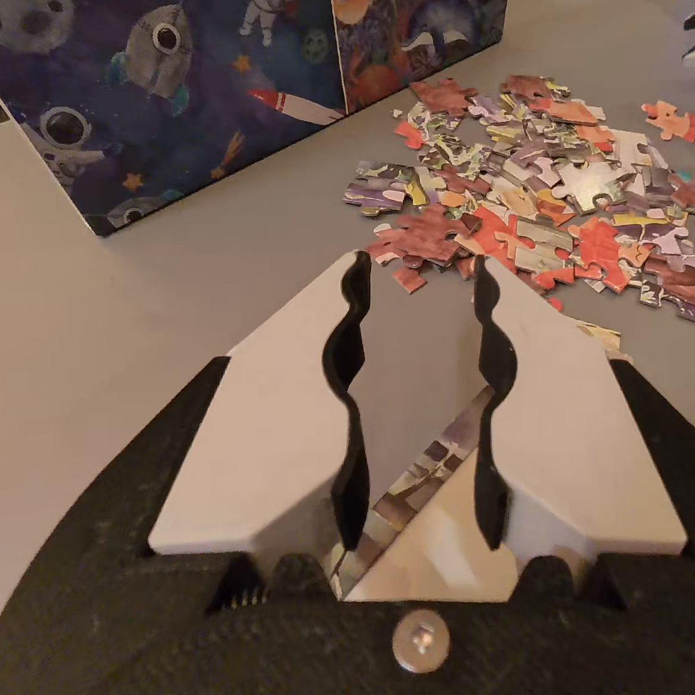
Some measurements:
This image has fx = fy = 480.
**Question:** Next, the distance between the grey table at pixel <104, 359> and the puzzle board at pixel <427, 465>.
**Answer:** Somewhere around 13.5 cm.

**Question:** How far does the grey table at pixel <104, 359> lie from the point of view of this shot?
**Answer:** 21.3 cm, roughly.

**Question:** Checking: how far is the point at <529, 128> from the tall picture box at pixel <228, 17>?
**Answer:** It's about 17.6 cm.

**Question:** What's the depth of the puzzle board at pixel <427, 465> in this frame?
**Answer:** It's roughly 18.4 cm from the lens.

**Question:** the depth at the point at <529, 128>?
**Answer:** The depth is 27.5 cm.

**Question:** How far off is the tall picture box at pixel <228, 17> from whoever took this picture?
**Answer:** I'd estimate 21.3 cm.

